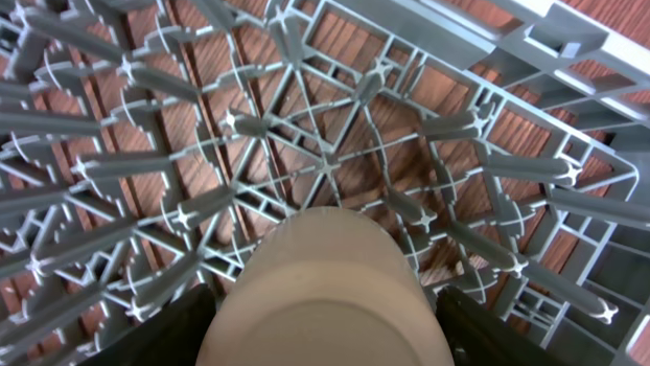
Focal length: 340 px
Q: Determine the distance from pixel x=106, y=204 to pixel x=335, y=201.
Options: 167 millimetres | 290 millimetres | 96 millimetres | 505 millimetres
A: 167 millimetres
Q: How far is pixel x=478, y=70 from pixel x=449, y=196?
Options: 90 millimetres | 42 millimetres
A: 90 millimetres
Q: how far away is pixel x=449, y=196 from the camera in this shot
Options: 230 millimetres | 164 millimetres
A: 230 millimetres
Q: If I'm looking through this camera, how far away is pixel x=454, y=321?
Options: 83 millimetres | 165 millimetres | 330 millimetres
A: 83 millimetres
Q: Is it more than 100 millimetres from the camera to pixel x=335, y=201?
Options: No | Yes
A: Yes
